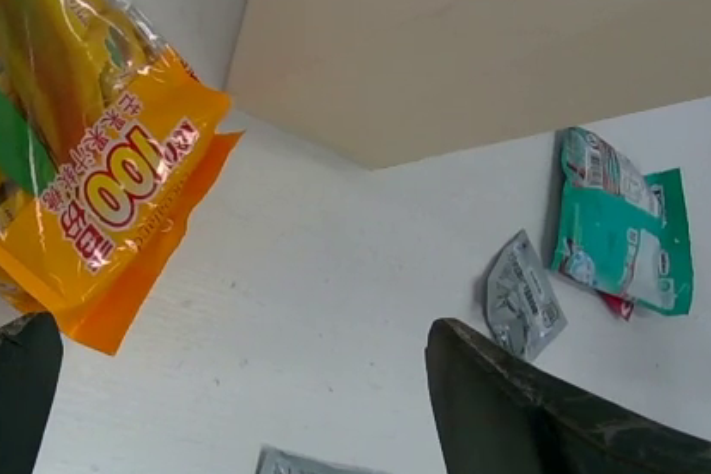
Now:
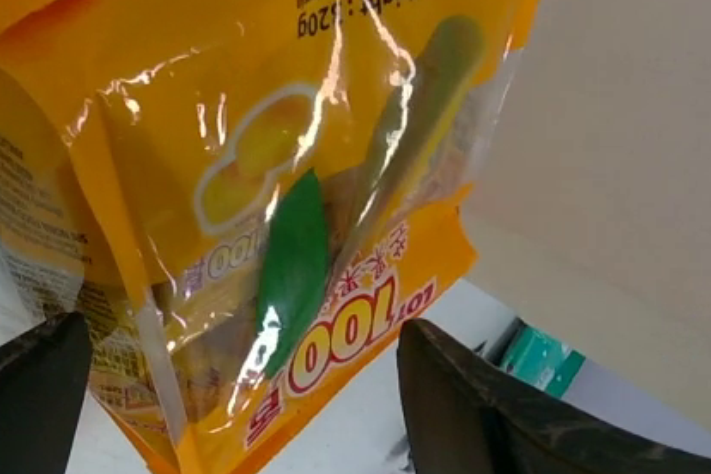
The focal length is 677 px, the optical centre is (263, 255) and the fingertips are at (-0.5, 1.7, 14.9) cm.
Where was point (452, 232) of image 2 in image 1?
[195, 90]
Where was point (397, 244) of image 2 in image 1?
[132, 107]
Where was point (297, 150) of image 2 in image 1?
out of view
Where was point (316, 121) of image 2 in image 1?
out of view
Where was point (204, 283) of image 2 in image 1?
out of view
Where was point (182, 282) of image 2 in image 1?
out of view
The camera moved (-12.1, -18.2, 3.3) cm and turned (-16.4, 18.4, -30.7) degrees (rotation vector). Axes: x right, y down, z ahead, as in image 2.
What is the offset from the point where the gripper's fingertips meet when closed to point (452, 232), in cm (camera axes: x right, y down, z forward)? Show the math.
Same point in image 1: (195, 90)
Lens distortion: small
Corrected for the turn = (195, 90) rotated by (16.4, -18.4, 30.7) degrees = (122, -229)
Parallax in y = -229 − 232 = -461 px
Pixels from centre = -229 − 255 = -484 px
Depth = (focal length × move down − pixels from centre × move ahead) ÷ parallax = (677 × (-18.2) − (-484) × 3.3) ÷ (-461) = (-12321.4 − (-1597.2)) ÷ (-461) = -10724.2 ÷ (-461) = 23.3 cm
Right of the camera = (x − centre x) × depth ÷ focal length = (452 − 263) × 23.3 ÷ 677 = 6.5 cm
Down from the camera = (y − centre y) × depth ÷ focal length = (232 − 255) × 23.3 ÷ 677 = -0.8 cm
From the fingertips = (right, down, depth) − fingertips = (6.5, -0.8, 23.3) − (-0.5, 1.7, 14.9) = (7.0, -2.5, 8.4) cm
Between the fingers? no
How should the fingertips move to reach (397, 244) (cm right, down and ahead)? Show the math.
Same point in image 1: (132, 107)
Lens distortion: small
Corrected for the turn = (132, 107) rotated by (16.4, -18.4, 30.7) degrees = (41, -265)
Parallax in y = -265 − 244 = -509 px
Pixels from centre = -265 − 255 = -520 px
Depth = (focal length × move down − pixels from centre × move ahead) ÷ parallax = (677 × (-18.2) − (-520) × 3.3) ÷ (-509) = (-12321.4 − (-1716)) ÷ (-509) = -10605.4 ÷ (-509) = 20.8 cm
Right of the camera = (x − centre x) × depth ÷ focal length = (397 − 263) × 20.8 ÷ 677 = 4.1 cm
Down from the camera = (y − centre y) × depth ÷ focal length = (244 − 255) × 20.8 ÷ 677 = -0.3 cm
From the fingertips = (right, down, depth) − fingertips = (4.1, -0.3, 20.8) − (-0.5, 1.7, 14.9) = (4.6, -2.0, 5.9) cm
Between the fingers? no
